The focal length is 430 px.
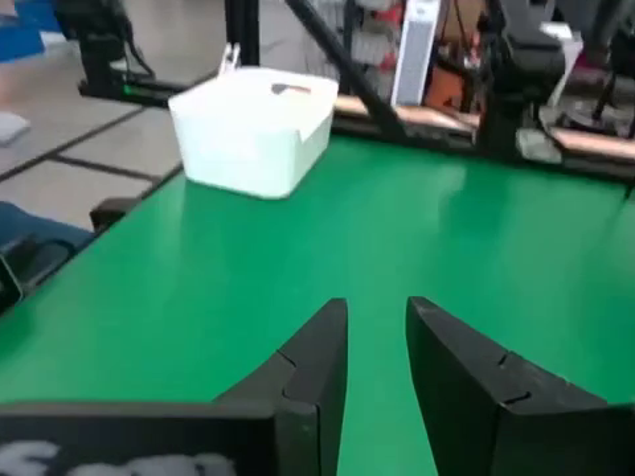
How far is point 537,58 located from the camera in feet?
1.569

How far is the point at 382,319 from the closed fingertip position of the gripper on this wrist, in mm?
216

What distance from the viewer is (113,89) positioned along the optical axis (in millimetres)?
657

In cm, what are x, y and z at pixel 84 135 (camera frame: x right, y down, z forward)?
(-125.6, -55.2, 236.0)

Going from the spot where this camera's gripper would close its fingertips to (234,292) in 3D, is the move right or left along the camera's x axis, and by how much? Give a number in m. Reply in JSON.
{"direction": "left", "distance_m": 0.078}

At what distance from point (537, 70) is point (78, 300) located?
513 millimetres

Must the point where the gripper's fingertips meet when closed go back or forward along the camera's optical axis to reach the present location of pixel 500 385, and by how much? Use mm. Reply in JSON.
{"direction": "back", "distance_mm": 46}

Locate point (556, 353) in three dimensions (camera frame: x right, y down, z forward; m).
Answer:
(0.171, 0.083, 0.300)

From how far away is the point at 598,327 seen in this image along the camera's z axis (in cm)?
32.4

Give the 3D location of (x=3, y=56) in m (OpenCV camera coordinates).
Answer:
(-1.802, -1.044, 2.526)

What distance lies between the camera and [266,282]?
34.5 cm

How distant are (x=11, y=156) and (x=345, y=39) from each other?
1771mm

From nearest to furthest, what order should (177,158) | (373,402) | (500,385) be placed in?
(500,385) → (373,402) → (177,158)

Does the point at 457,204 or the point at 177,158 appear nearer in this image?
the point at 457,204

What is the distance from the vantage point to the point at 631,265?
1.288 feet

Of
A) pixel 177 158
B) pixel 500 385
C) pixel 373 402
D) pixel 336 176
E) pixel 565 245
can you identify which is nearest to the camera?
pixel 500 385

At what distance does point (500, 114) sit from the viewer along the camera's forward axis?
53.3 cm

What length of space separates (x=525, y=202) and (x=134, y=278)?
0.406 m

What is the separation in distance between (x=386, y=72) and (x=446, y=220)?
2.295m

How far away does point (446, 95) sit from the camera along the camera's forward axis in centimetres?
258.8

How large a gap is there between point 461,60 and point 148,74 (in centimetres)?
240.0

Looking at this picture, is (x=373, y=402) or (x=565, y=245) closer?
(x=373, y=402)

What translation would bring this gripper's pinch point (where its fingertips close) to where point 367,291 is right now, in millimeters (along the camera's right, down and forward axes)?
(25, 24, 235)

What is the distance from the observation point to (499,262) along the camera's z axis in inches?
15.07

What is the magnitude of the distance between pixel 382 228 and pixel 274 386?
1.191ft

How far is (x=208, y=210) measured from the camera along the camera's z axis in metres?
0.423

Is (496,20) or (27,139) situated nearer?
(496,20)
